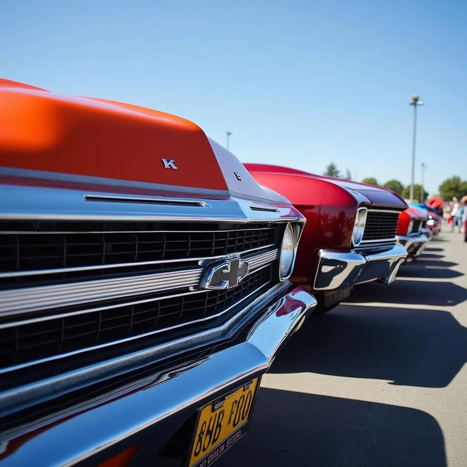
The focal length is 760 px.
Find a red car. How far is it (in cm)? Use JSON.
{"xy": [338, 230], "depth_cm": 456.8}
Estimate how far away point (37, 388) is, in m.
2.535
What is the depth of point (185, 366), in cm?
281.7
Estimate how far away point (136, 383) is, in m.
2.682
